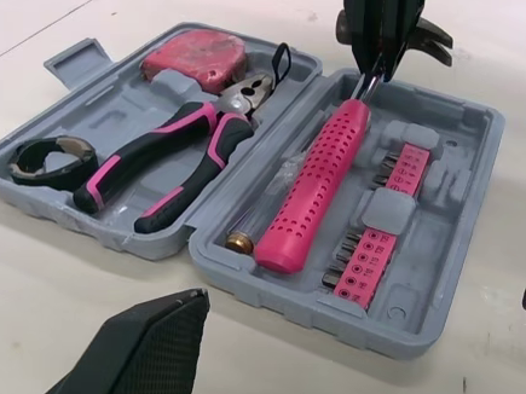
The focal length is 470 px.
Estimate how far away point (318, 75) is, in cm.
32.4
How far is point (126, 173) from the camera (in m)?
0.24
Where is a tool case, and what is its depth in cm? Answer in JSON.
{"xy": [113, 105], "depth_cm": 28.9}
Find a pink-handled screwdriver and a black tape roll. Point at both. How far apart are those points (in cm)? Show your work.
Pink-handled screwdriver: at (282, 250), depth ~ 20.7 cm
Black tape roll: at (27, 161), depth ~ 24.5 cm
Difference across the image ~ 14.7 cm
Depth difference = 24.5 - 20.7 = 3.8 cm
Total distance = sqrt(difference across the image**2 + depth difference**2) = sqrt(14.7**2 + 3.8**2) = 15.2 cm
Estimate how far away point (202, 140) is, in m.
0.28
